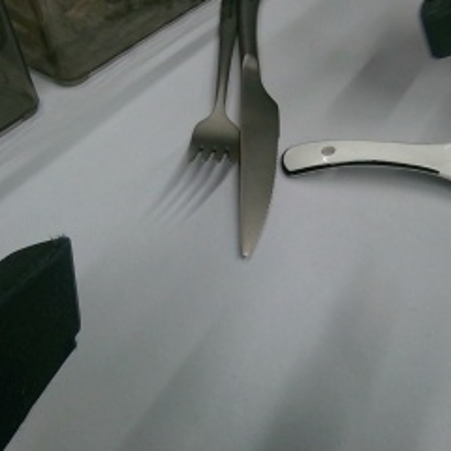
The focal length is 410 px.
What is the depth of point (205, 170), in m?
0.184
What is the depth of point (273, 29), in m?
0.261
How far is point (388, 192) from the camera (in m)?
0.184
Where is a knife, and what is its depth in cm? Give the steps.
Location: (258, 141)
Edges: (241, 128), (279, 128)
Size in the image = 279 − 241 = 38 px
Physical size ≈ 1.9 cm
Depth = focal length × physical size ÷ size in the image = 410 × 1.9 ÷ 38 = 20.5 cm
